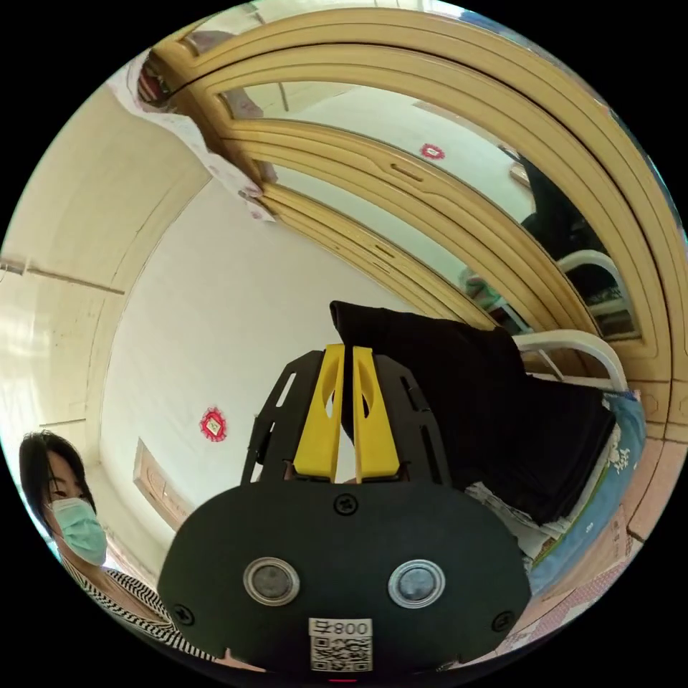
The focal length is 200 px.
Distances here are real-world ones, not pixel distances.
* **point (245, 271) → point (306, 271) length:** 34.6 cm
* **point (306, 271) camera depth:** 94.3 cm
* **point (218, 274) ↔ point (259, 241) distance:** 29.7 cm
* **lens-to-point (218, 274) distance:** 96.3 cm
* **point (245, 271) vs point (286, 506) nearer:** point (286, 506)
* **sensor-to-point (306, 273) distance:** 94.3 cm
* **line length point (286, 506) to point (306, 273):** 101.2 cm
